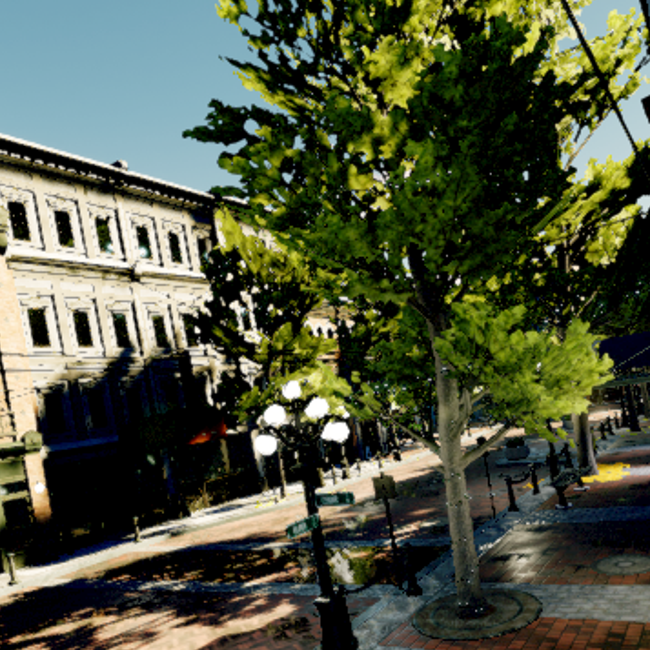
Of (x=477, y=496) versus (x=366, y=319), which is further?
(x=366, y=319)

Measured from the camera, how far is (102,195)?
25.1 metres

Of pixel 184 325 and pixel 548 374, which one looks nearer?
pixel 548 374

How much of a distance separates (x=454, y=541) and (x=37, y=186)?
20.7 metres

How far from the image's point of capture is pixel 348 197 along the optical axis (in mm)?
7989

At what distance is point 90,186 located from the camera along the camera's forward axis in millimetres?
24694

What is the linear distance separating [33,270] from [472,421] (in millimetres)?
42866

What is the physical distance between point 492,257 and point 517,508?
8.47 metres

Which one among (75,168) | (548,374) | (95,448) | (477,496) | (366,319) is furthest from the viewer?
(366,319)

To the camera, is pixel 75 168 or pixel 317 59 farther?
pixel 75 168

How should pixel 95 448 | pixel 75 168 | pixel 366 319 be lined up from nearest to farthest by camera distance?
pixel 95 448 → pixel 75 168 → pixel 366 319

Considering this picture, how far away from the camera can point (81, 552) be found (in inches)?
768

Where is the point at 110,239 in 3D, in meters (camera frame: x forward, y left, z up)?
(25.01, 8.39, 3.16)

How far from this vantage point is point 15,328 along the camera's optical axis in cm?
2021

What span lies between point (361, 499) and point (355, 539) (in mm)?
6361

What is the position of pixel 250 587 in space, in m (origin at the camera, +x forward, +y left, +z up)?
(11.81, 1.57, -5.56)

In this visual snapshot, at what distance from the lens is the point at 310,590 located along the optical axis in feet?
35.2

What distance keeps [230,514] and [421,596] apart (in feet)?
47.6

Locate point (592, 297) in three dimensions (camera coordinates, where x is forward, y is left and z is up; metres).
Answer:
(16.48, -7.77, 0.74)

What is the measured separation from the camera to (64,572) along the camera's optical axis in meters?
16.9

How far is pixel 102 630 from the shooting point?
10.7 metres

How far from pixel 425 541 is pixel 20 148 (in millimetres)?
19140

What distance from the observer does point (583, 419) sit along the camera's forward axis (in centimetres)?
1640
